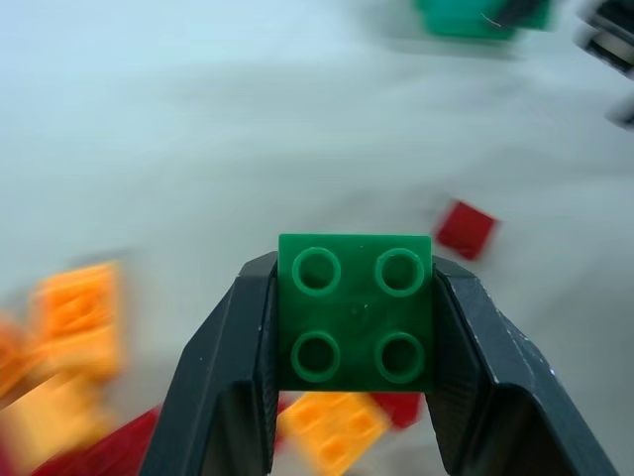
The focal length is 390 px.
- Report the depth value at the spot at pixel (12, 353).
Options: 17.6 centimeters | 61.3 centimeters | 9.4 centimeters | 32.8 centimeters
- 17.6 centimeters
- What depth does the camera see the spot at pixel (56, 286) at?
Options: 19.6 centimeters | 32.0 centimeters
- 19.6 centimeters
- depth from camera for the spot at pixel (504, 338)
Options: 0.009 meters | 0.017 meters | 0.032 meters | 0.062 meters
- 0.062 meters
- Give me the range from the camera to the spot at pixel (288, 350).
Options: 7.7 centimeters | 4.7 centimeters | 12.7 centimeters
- 7.7 centimeters
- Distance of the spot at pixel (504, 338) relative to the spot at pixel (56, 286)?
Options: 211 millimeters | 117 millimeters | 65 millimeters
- 211 millimeters
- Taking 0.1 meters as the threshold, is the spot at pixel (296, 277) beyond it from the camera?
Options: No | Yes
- No
